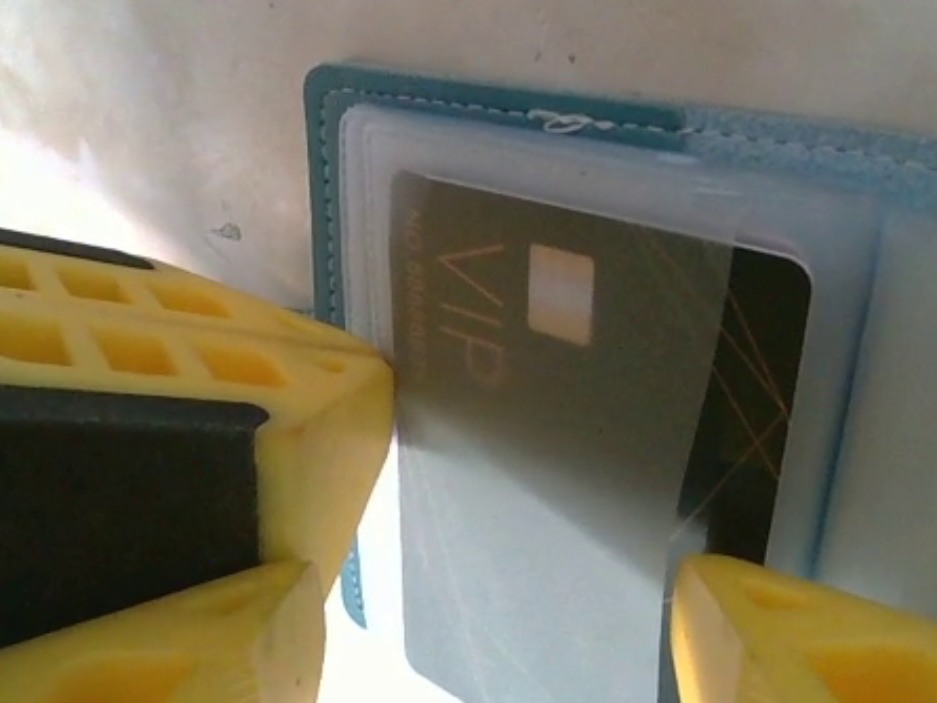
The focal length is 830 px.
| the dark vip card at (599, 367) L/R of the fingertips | right |
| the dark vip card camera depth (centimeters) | 10 |
